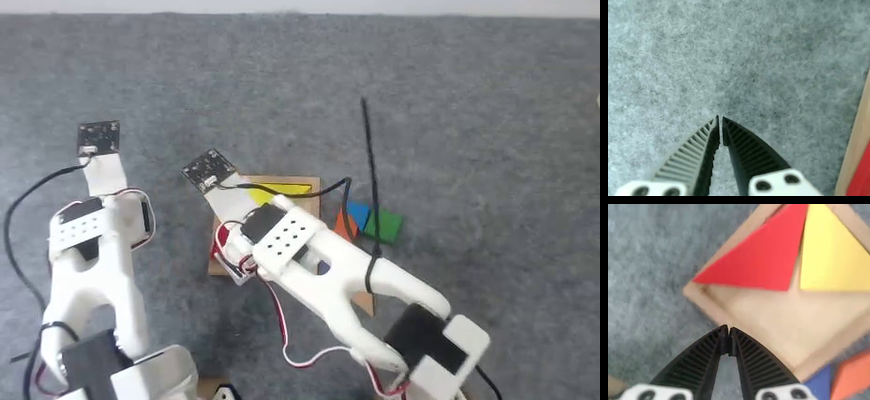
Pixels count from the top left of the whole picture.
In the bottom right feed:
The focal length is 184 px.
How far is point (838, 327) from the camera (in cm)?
14.6
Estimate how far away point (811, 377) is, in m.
0.150
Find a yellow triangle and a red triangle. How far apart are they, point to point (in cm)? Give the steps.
Yellow triangle: pixel (833, 257), depth ≈ 12.7 cm
Red triangle: pixel (759, 261), depth ≈ 12.9 cm
Difference across the image ≈ 5.0 cm
Depth difference = 12.9 - 12.7 = 0.2 cm
Distance = sqrt(difference across the image^2 + depth difference^2) = sqrt(5.0^2 + 0.2^2) = 5.0 cm
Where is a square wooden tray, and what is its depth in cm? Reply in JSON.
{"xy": [747, 322], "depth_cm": 14.9}
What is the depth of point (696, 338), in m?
0.155
